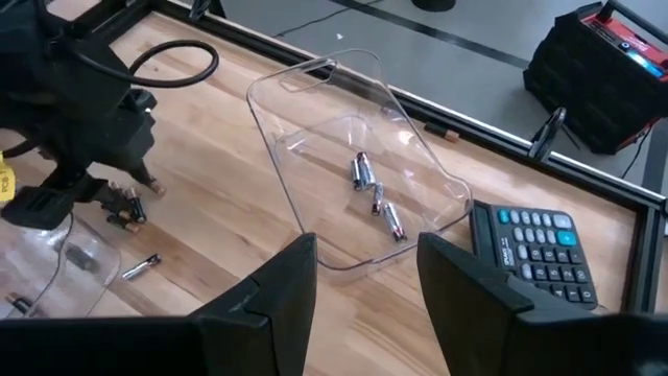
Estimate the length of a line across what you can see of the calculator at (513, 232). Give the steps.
Real size ≈ 14.8 cm
Edges: (472, 213), (587, 267)
Apparent size = √((587 - 472)² + (267 - 213)²) = 127 px
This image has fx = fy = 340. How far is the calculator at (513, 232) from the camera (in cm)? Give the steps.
Depth = focal length × real size / apparent size = 340 × 14.8 / 127 = 39.6 cm
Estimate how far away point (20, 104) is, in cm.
27.4
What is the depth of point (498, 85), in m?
1.827
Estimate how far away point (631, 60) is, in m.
1.277
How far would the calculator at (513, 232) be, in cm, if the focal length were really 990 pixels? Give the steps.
Depth = focal length × real size / apparent size = 990 × 14.8 / 127 = 115.4 cm
